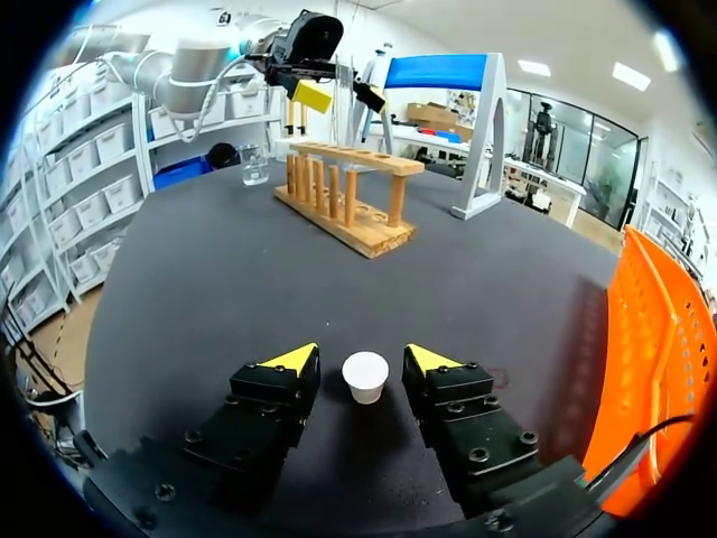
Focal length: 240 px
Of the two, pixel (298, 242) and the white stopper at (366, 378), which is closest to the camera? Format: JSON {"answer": "white stopper at (366, 378)"}
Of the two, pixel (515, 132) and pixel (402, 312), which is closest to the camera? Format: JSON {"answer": "pixel (402, 312)"}
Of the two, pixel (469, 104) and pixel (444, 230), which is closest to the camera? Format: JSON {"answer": "pixel (444, 230)"}
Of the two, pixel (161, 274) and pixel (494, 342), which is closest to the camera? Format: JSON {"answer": "pixel (494, 342)"}
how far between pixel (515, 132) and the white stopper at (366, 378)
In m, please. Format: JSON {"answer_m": 6.264}
